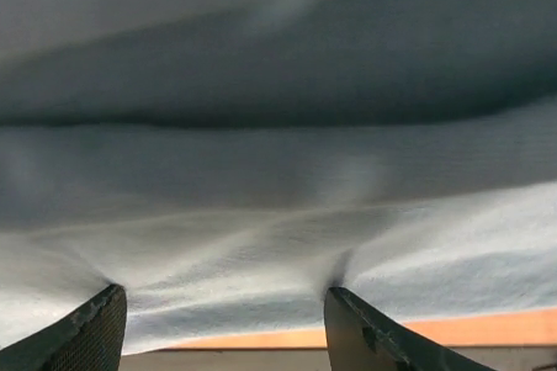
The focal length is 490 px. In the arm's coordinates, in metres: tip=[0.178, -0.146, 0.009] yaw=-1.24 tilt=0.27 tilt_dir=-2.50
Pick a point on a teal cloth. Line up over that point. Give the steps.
Teal cloth: at (238, 117)
Where the gripper would land: (227, 286)
Gap right in the picture ≈ 0.003 m
Gap up in the picture ≈ 0.065 m
Picture right, in the arm's axes = (cos(yaw), sin(yaw)) = (cos(-1.24), sin(-1.24)) = (0.325, -0.946)
Picture up, in the arm's axes = (-sin(yaw), cos(yaw)) = (0.946, 0.325)
Move = gap right × picture right + gap up × picture up = 0.003 × (0.325, -0.946) + 0.065 × (0.946, 0.325) = (0.062, 0.018) m
Goal = tip + move = (0.178, -0.146) + (0.062, 0.018) = (0.240, -0.128) m
Distance to move = √(0.062² + 0.018²) = 0.065 m
Lined up before moving (within 0.02 m)? 0.065 ≥ 0.02, so no
